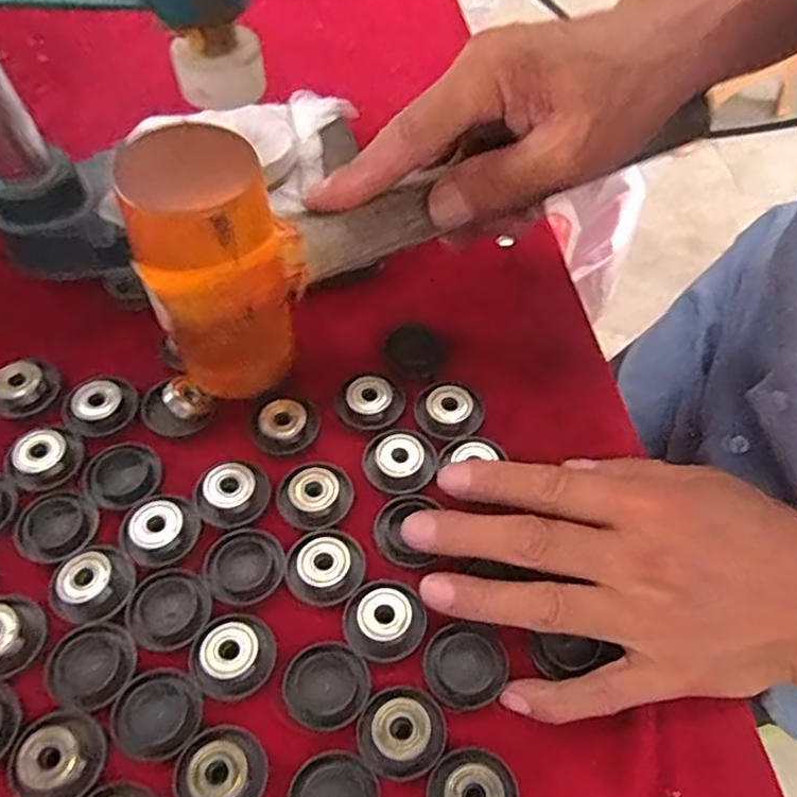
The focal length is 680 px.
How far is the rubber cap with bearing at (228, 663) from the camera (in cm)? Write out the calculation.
Edge pixels: (190, 658), (276, 658)
Physical span ≈ 3.4 cm
Apparent span = 276 - 190 = 86 px
Depth = focal length × physical span / apparent span = 680 × 3.4 / 86 = 26.9 cm
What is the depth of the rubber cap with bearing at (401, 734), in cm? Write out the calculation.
Edge pixels: (401, 688), (401, 781)
Physical span ≈ 3.5 cm
Apparent span = 781 - 688 = 93 px
Depth = focal length × physical span / apparent span = 680 × 3.5 / 93 = 25.6 cm
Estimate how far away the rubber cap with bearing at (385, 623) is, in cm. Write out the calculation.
Edge pixels: (343, 623), (428, 623)
Physical span ≈ 3.4 cm
Apparent span = 428 - 343 = 85 px
Depth = focal length × physical span / apparent span = 680 × 3.4 / 85 = 27.2 cm
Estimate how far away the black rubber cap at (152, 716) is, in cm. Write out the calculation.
Edge pixels: (111, 716), (203, 716)
Physical span ≈ 3.5 cm
Apparent span = 203 - 111 = 92 px
Depth = focal length × physical span / apparent span = 680 × 3.5 / 92 = 25.9 cm
